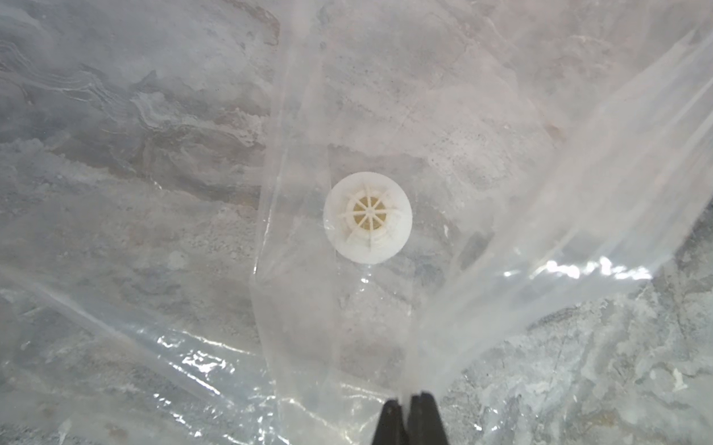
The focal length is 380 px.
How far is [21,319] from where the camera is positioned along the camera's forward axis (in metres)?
0.220

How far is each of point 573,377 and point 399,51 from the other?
0.767ft

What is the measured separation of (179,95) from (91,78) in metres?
0.050

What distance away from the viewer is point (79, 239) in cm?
23.0

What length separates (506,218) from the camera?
24.4cm

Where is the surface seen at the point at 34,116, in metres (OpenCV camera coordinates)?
(-0.182, -0.059, 0.245)

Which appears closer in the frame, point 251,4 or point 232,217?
point 232,217

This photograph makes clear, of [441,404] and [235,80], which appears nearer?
[441,404]

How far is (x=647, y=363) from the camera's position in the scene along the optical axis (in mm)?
228

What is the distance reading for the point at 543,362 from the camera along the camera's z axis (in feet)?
0.740

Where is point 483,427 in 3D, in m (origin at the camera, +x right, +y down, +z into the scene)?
(0.073, 0.109, 0.217)

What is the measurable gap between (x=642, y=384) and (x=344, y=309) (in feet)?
0.633

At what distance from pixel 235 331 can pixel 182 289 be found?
36mm

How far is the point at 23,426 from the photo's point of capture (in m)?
0.210

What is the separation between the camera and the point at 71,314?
0.222 m

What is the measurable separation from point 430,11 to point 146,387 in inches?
11.29

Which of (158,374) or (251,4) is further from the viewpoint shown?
(251,4)

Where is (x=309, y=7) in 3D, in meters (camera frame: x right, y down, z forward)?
(-0.033, -0.145, 0.272)

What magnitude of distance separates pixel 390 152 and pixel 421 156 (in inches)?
0.84

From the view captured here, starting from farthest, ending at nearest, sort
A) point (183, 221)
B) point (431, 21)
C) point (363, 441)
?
1. point (431, 21)
2. point (183, 221)
3. point (363, 441)

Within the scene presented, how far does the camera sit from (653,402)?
0.732 ft

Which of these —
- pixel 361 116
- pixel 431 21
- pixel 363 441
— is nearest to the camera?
pixel 363 441

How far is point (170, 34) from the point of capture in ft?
0.856
